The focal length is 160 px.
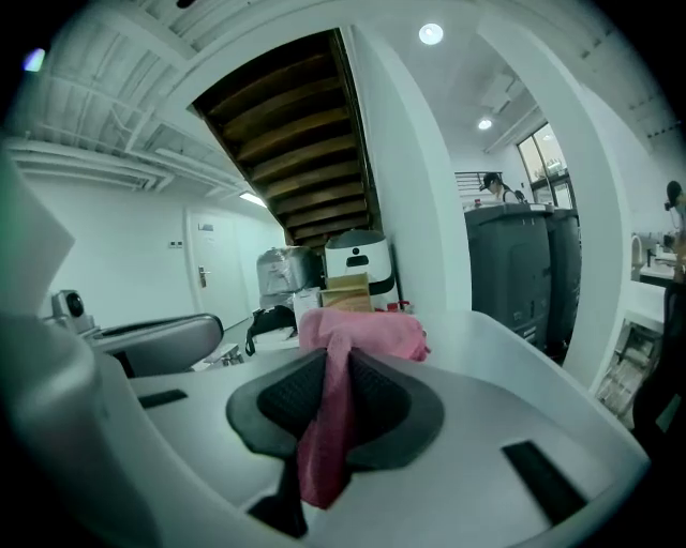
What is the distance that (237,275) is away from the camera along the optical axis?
2.772 metres

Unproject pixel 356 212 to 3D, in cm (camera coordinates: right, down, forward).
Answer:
(20.6, -77.5, 209.9)

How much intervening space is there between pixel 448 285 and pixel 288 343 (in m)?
0.991

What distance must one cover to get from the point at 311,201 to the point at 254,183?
70.1cm

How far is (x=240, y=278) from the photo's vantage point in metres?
2.839

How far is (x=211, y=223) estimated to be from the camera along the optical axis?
2.286 metres

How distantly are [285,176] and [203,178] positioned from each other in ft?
4.264

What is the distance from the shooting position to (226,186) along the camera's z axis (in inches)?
78.82

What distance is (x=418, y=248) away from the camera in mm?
720

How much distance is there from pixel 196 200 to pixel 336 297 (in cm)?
281.2

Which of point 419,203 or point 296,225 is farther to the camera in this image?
point 296,225

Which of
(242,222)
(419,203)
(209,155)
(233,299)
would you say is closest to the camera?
(419,203)

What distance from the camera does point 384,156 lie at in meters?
1.061

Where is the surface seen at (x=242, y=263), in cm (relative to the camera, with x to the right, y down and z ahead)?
(-197.3, -12.1, 295.6)

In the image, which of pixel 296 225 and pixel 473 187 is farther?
pixel 473 187

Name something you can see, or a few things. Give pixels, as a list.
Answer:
- pink towel (362,332)

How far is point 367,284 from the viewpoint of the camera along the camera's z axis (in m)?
1.014

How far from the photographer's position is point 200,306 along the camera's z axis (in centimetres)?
194.1
